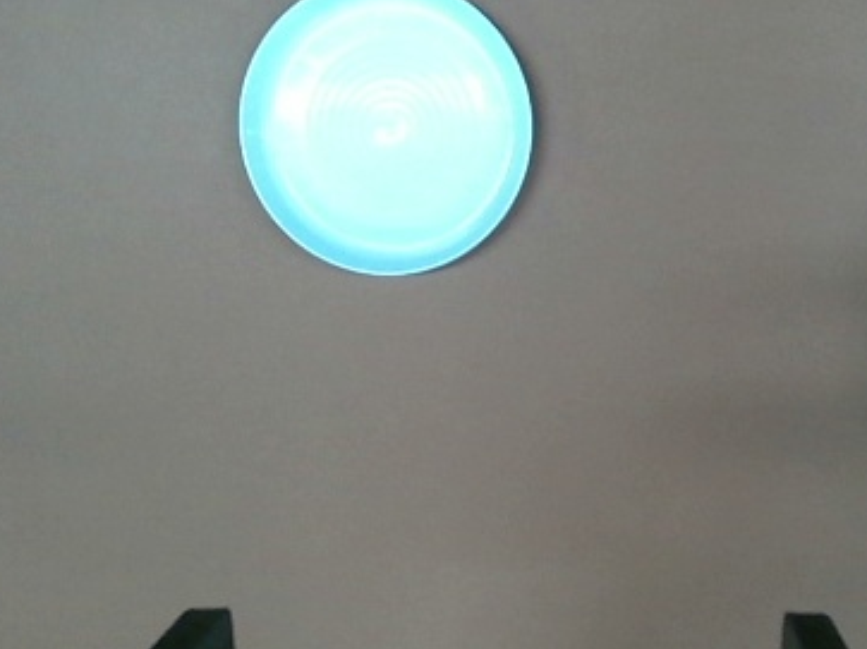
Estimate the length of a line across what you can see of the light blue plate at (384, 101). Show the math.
True size ≈ 18.3 cm
Opposite edges: (240, 125), (530, 125)
Size in the image = 530 − 240 = 290 px
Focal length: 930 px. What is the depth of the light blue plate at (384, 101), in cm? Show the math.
Depth = focal length × true size ÷ size in the image = 930 × 18.3 ÷ 290 = 58.7 cm
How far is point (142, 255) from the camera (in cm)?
61.5
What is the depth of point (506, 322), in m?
0.615
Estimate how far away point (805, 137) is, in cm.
58.9
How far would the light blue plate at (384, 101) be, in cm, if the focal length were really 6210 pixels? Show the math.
Depth = focal length × true size ÷ size in the image = 6210 × 18.3 ÷ 290 = 391.9 cm
